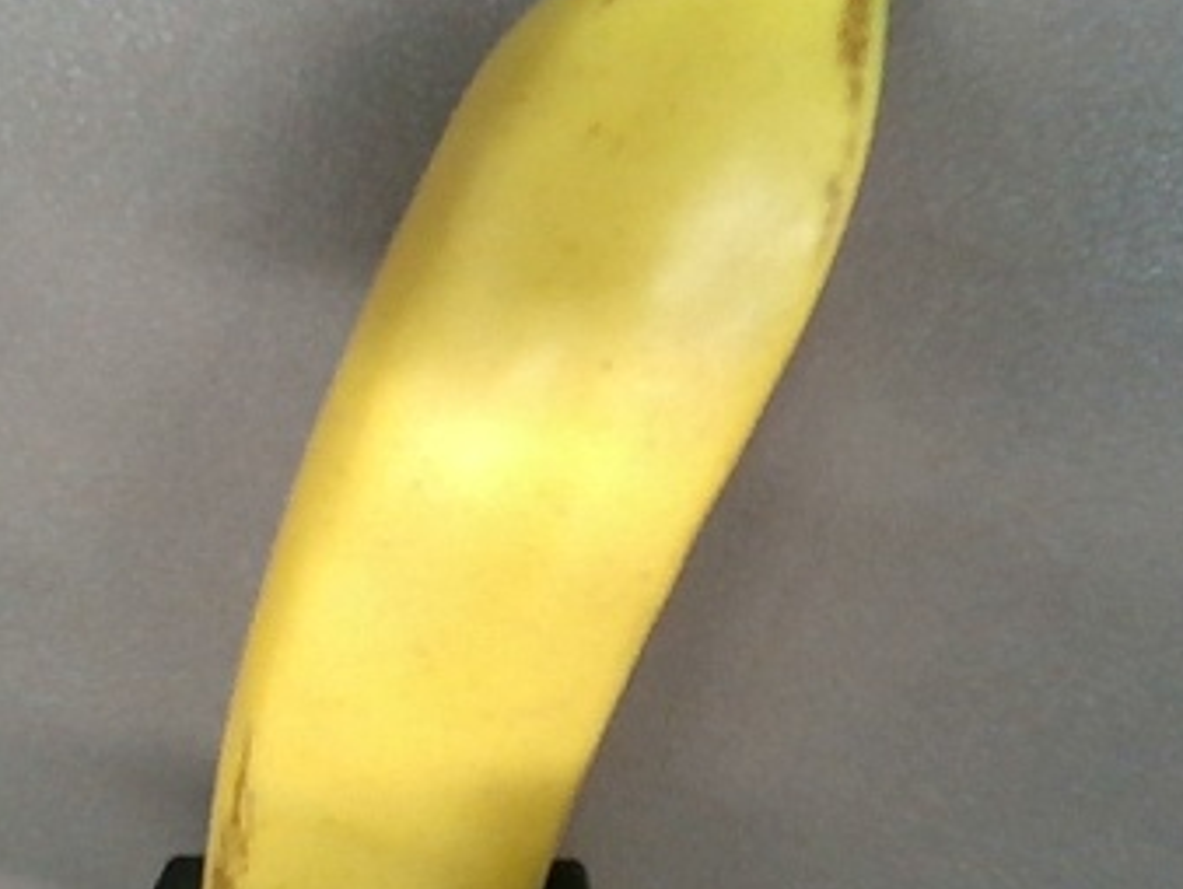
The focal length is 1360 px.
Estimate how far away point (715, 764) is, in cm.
16.0
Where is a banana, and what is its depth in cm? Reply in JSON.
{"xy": [610, 253], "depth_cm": 10.7}
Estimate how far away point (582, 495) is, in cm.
11.1
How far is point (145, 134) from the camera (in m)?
0.142
